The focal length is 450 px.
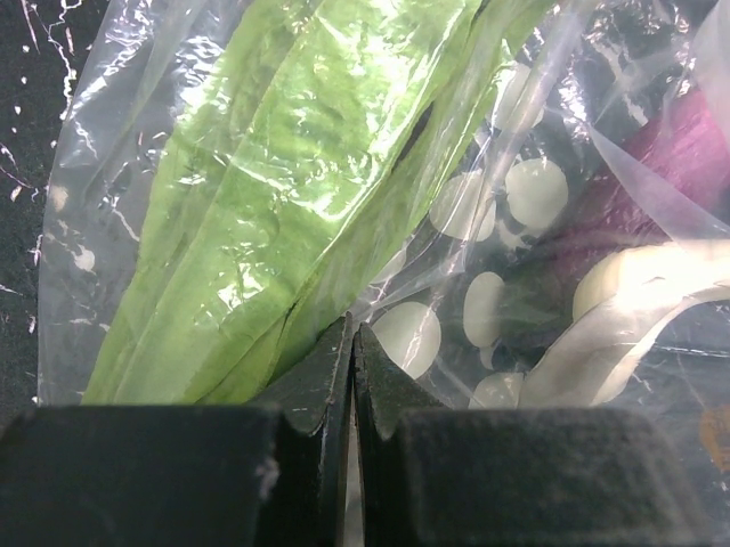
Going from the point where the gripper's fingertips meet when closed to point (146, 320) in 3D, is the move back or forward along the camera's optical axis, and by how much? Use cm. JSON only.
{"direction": "back", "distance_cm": 3.1}

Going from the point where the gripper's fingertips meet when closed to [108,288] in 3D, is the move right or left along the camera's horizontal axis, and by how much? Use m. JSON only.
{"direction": "left", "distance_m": 0.076}

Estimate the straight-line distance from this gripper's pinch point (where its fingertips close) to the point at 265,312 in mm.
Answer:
47

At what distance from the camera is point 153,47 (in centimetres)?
15.6

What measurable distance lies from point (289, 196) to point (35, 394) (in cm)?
9.5

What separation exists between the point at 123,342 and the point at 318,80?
0.09 meters

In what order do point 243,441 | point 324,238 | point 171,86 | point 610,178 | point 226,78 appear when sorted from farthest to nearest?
point 610,178 → point 171,86 → point 226,78 → point 324,238 → point 243,441

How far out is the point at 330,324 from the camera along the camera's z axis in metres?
0.14

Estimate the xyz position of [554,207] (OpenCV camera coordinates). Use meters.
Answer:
(0.085, -0.030, 0.192)

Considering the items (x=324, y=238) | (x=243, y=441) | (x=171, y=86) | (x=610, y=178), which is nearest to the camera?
(x=243, y=441)

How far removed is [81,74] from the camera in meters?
0.15

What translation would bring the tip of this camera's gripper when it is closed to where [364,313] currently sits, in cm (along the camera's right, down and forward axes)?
(0.4, -0.6, 0.4)

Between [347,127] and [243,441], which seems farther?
[347,127]

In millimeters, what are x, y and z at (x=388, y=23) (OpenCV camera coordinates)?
(8, -66, 115)

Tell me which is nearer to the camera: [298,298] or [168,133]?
[298,298]

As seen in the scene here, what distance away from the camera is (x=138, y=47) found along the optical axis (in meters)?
0.15

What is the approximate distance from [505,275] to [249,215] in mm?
110

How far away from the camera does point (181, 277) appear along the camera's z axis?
0.11 meters

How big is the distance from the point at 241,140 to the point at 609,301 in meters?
0.13

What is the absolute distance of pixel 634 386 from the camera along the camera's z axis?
19.1 centimetres

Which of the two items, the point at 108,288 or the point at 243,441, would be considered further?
the point at 108,288

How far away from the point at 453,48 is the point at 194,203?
82mm

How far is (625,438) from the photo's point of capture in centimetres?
3.2

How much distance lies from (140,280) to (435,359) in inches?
3.98

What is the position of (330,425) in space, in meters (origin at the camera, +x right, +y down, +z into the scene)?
(-0.004, 0.024, 0.071)

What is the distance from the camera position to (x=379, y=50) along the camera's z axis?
0.378 ft

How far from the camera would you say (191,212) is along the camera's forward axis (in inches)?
4.84
